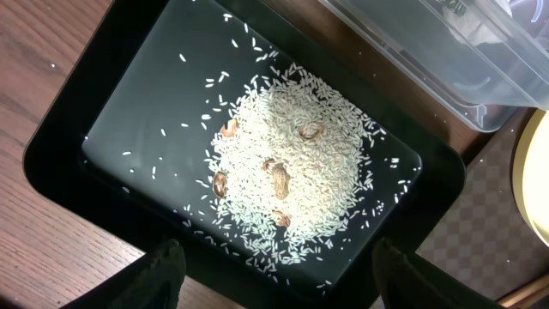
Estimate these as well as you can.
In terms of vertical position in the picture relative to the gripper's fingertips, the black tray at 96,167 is further up.
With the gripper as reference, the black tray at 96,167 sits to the left.
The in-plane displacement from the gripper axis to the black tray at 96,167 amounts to 5.7 in left and 1.4 in down.
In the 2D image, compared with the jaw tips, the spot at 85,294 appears lower.
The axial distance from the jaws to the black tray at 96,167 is 4.8 in.
